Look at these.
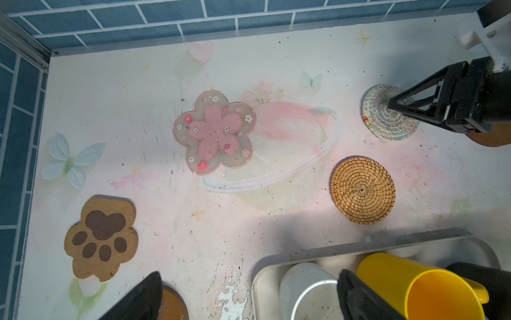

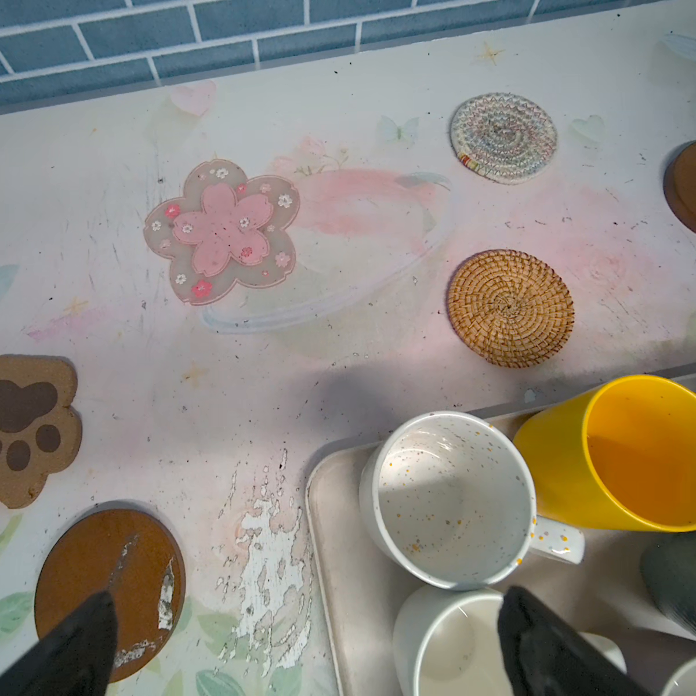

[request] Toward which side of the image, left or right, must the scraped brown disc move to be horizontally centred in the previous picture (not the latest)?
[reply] right
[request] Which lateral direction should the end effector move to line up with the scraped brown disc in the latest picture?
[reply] left
